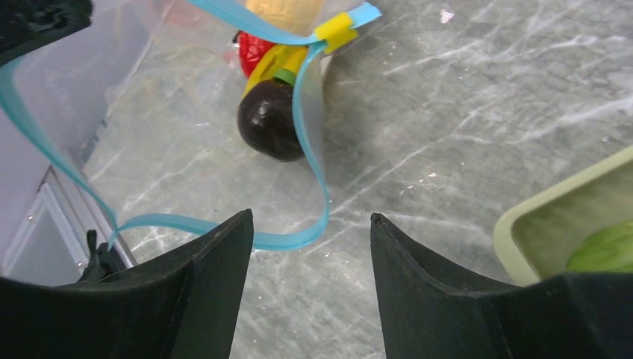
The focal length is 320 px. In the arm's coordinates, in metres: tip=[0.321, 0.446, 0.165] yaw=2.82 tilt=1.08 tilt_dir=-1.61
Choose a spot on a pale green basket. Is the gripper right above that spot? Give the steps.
Pale green basket: at (543, 228)
Going straight down, the gripper lands at: (394, 221)
Gap right in the image ≈ 0.107 m
Gap up in the image ≈ -0.005 m
Image right, in the arm's axes = (cos(yaw), sin(yaw)) = (cos(2.82), sin(2.82)) = (-0.949, 0.316)
Image up, in the arm's axes = (-sin(yaw), cos(yaw)) = (-0.316, -0.949)
Move = gap right · image right + gap up · image up = 0.107 · (-0.949, 0.316) + (-0.005) · (-0.316, -0.949) = (-0.100, 0.039) m
New position = tip + move = (0.321, 0.446) + (-0.100, 0.039) = (0.221, 0.485) m
Distance to move = √((-0.100)² + 0.039²) = 0.107 m
Lined up (within 0.02 m)? 0.107 ≥ 0.02, so no
